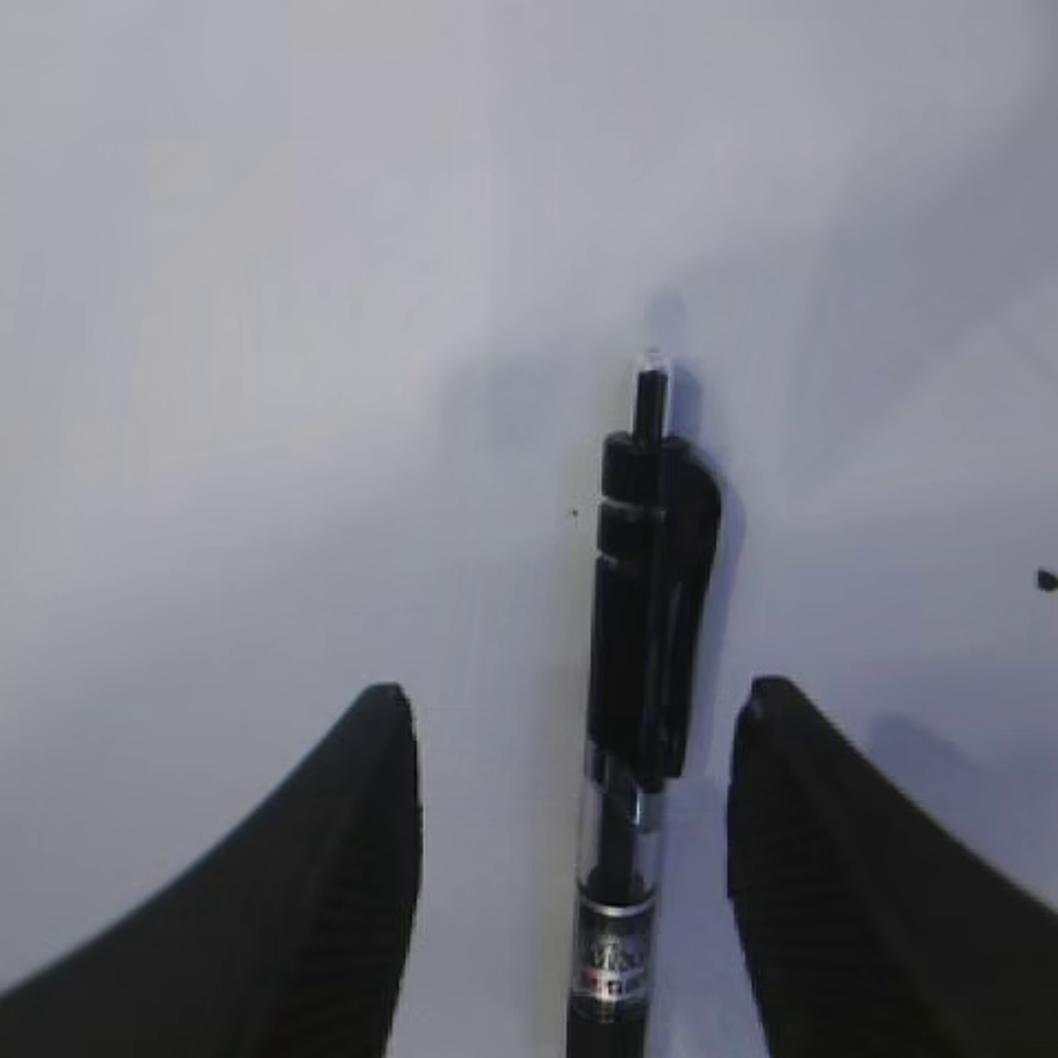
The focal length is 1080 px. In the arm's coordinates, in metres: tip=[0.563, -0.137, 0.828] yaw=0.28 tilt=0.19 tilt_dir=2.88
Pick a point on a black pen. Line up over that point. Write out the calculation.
Black pen: at (642, 662)
Where the gripper would land: (593, 615)
Offset right in the picture ≈ 0.007 m
Offset up in the picture ≈ -0.006 m
Picture right, in the arm's axes = (cos(yaw), sin(yaw)) = (cos(0.28), sin(0.28)) = (0.961, 0.276)
Picture up, in the arm's axes = (-sin(yaw), cos(yaw)) = (-0.276, 0.961)
Move = offset right * picture right + offset up * picture up = 0.007 * (0.961, 0.276) + (-0.006) * (-0.276, 0.961) = (0.008, -0.004) m
New position = tip + move = (0.563, -0.137) + (0.008, -0.004) = (0.571, -0.141) m
Length of the move = sqrt(0.008^2 + (-0.004)^2) = 0.009 m
Lined up already (within 0.02 m)? 0.009 < 0.02, so yes
